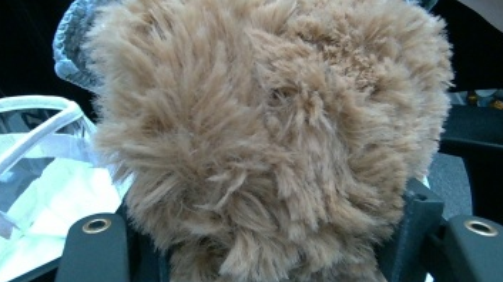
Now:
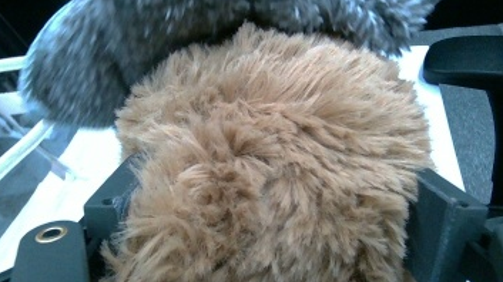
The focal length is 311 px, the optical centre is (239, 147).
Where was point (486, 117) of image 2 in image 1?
[451, 177]
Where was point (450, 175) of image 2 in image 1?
hidden
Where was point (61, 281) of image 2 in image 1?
on the gripper
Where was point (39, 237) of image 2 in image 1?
on the gripper
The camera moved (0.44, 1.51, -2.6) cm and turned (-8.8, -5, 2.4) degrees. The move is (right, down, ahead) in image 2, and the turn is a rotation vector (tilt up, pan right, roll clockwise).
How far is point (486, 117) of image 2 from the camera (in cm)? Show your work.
Same point in image 1: (451, 177)
Lens distortion: small
With the camera's turn undone = (451, 177) rotated by (8.8, 5, -2.4) degrees = (493, 119)
Shift in x = 493 - 486 = 7 px, too small to triangulate
Estimated depth ≈ 112.1 cm
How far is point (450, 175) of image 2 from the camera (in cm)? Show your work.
Same point in image 1: hidden, so can't triangulate
Estimated depth ≈ 32.5 cm
